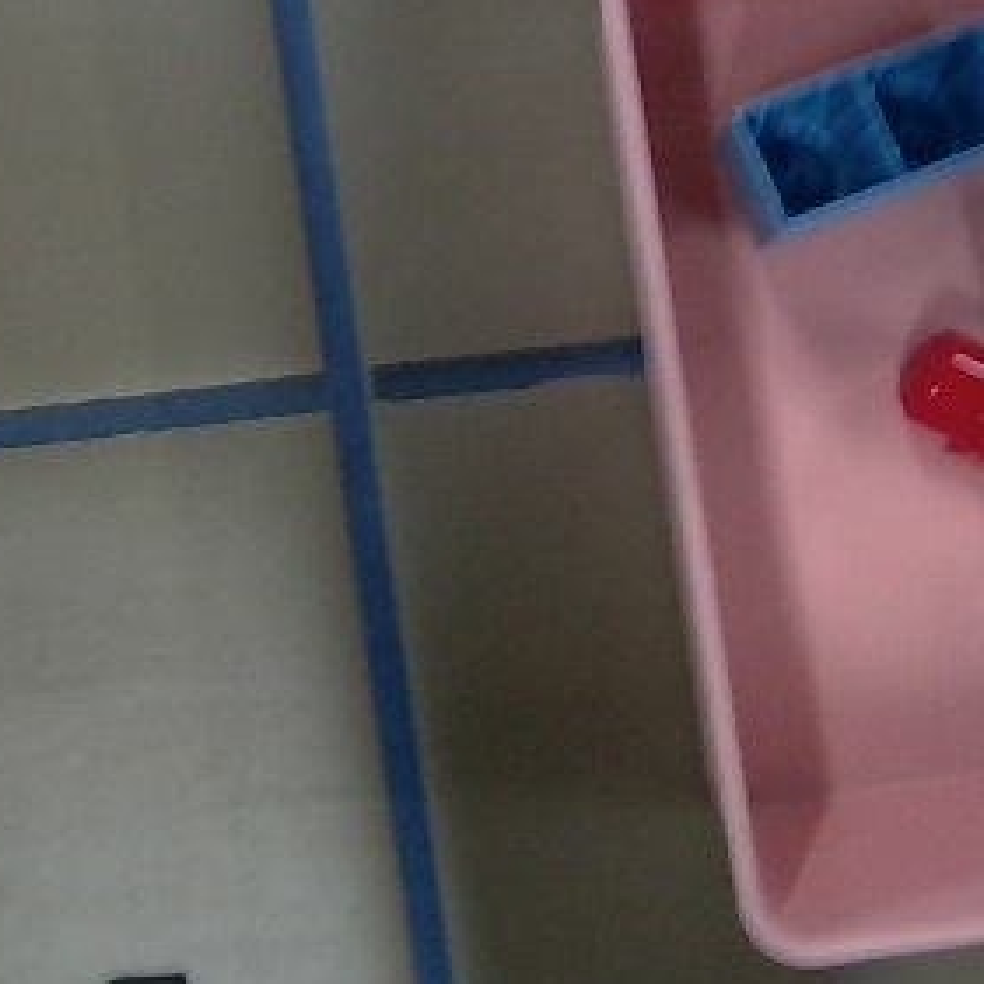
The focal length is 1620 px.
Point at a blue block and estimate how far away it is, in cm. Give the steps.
Pixel: (863, 131)
Edge pixels: (909, 46), (953, 168)
Apparent span = √((953 − 909)² + (168 − 46)²) = 130 px
Real span ≈ 3.4 cm
Depth = focal length × real span ÷ apparent span = 1620 × 3.4 ÷ 130 = 42.4 cm
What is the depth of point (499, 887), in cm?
43.5
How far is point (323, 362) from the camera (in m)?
0.434
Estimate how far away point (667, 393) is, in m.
0.352
